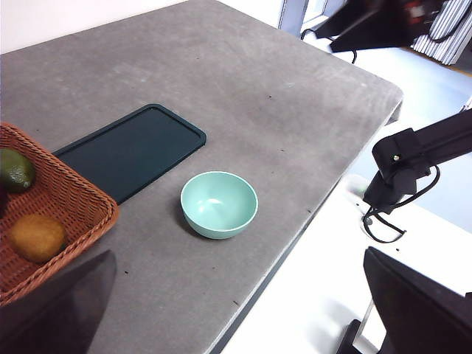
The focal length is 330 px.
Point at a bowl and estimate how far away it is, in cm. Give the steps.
Position in the image: (219, 204)
Edge pixels: (219, 171), (219, 239)
Apparent size = 239 - 171 = 68 px
Real size ≈ 11.4 cm
Depth = focal length × real size / apparent size = 330 × 11.4 / 68 = 55.3 cm
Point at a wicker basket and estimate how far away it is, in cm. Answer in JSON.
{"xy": [73, 200], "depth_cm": 50.1}
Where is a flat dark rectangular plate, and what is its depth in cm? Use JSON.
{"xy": [133, 150], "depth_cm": 63.2}
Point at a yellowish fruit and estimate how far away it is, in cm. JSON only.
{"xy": [37, 237], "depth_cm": 42.8}
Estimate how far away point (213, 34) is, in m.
1.038
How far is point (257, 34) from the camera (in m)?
1.090
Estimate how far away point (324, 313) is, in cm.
48.5
